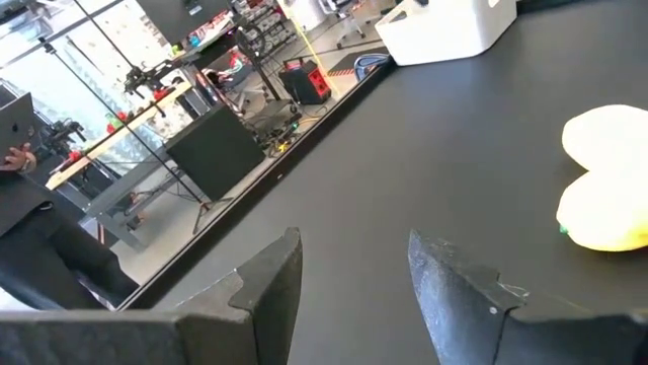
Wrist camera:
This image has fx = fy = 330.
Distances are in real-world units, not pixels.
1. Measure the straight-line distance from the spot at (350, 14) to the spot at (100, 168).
11.9 ft
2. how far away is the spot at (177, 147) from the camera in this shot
9.1 ft
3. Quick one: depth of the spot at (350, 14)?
14.8 ft
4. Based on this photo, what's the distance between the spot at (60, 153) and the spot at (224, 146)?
4.6 ft
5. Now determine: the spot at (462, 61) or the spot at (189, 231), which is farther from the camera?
the spot at (189, 231)
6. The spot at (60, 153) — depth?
9.3 ft
